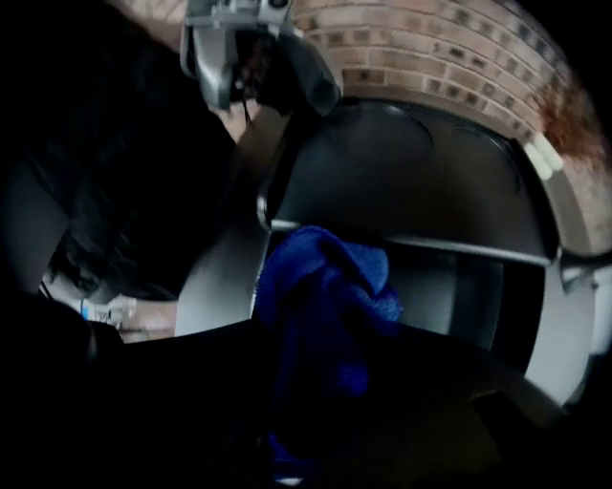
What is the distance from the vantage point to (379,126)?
7.29 inches

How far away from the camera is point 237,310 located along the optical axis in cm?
14.5

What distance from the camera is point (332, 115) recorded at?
0.22m

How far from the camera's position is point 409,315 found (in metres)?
0.11
